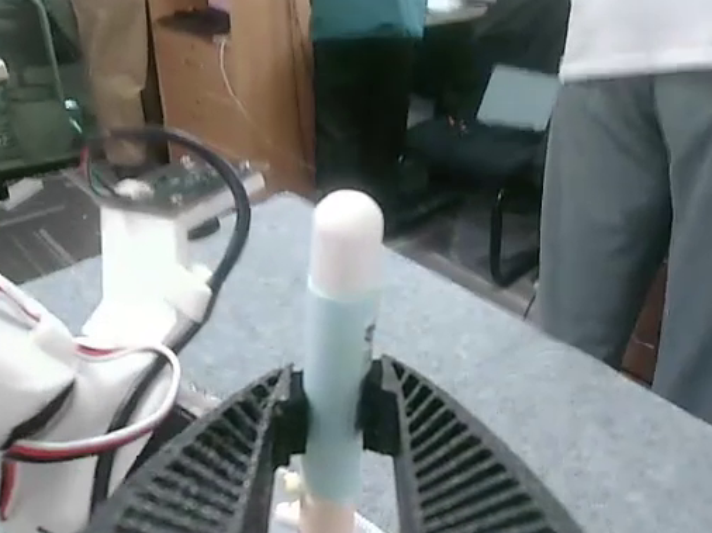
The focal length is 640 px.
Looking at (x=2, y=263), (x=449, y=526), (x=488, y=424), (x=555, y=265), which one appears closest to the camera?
(x=449, y=526)

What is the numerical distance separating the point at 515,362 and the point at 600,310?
0.277 metres

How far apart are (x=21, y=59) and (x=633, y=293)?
1904 mm

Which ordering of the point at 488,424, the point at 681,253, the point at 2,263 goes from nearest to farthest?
the point at 488,424
the point at 681,253
the point at 2,263

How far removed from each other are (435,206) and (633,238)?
129.6cm

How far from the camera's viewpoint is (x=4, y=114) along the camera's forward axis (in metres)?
1.981

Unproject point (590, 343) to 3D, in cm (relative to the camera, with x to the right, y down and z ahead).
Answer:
(29.4, 9.7, 79.6)

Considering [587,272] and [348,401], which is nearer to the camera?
[348,401]

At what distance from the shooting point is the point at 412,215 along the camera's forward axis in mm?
1946

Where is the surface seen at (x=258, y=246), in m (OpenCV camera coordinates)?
(-0.104, -0.021, 0.685)

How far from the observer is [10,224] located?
1863 mm

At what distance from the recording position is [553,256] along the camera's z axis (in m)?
0.782

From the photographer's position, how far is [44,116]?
205.7 cm

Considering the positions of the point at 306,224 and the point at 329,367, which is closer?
the point at 329,367

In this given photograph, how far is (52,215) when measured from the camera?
74.90 inches

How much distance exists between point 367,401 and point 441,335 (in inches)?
17.88

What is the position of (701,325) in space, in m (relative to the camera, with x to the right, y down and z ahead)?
(0.353, 0.060, 0.646)

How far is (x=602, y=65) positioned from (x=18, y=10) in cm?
185.5

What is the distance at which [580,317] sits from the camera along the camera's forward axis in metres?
0.784

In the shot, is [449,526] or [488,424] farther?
[488,424]

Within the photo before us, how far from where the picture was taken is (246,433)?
10.9 cm

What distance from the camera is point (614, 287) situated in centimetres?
75.1

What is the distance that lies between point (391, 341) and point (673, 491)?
243mm
